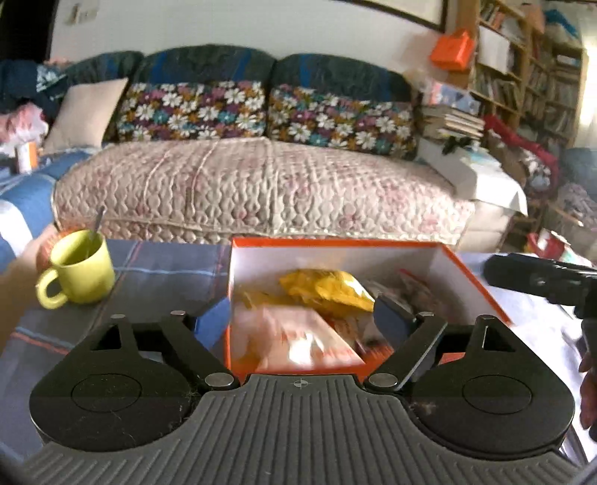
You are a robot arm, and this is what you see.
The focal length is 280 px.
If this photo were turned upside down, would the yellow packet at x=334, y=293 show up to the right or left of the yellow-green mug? Left.
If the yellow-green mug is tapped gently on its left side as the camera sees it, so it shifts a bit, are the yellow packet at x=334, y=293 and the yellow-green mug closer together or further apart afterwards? Closer together.
